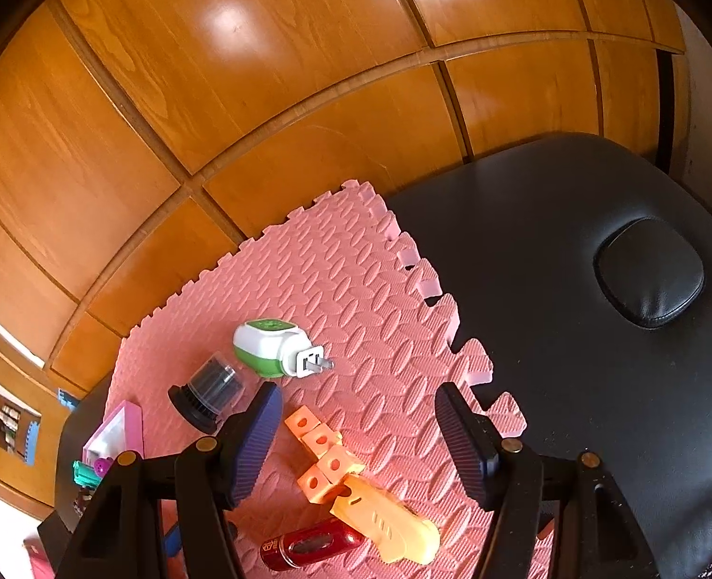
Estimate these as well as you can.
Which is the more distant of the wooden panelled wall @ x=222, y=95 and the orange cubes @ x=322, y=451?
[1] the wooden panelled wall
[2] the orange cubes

1

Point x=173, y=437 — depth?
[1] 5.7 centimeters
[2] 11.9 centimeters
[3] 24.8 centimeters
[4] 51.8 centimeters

3

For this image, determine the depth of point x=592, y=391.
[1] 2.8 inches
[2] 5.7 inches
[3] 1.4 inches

2

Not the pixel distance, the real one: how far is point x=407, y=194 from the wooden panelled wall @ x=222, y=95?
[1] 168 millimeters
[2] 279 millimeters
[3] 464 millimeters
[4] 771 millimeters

2

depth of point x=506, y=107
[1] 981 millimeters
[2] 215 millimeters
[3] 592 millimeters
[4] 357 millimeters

4

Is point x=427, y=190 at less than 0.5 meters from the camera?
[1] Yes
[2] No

1

